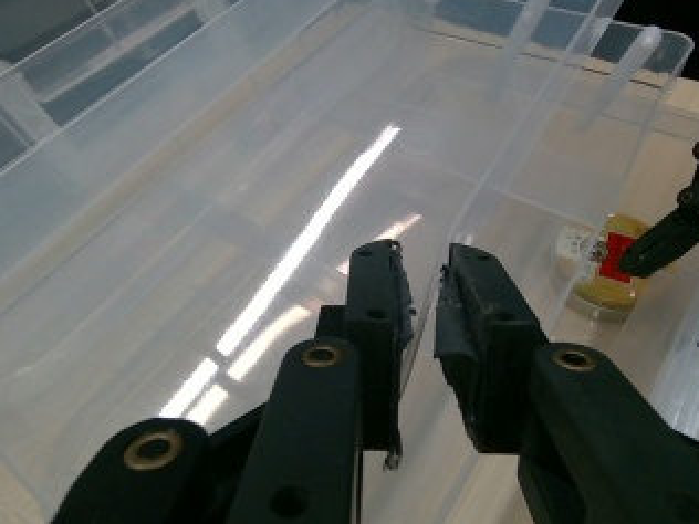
Query: Tell me the distance between the camera and the spot at (682, 421). Give it in m. Just the number.
Result: 0.191
Query: How far apart are the spot at (366, 213) and the spot at (496, 346) in real space, point to point? Give it in m. Just the number.
Result: 0.233
Query: the depth at the spot at (616, 394)? Give it in m. Just the number.
Result: 0.063
Query: Determine whether the spot at (180, 407) is positioned farther from the camera than the spot at (368, 319). Yes or no?
Result: yes
Query: From the camera's point of view, how much farther is the spot at (602, 306) than the spot at (496, 346)? Give it in m. Just the number.
Result: 0.208
Query: What is the Euclidean distance between the spot at (602, 306) and the spot at (616, 394)? Give it in m. Just the number.
Result: 0.252
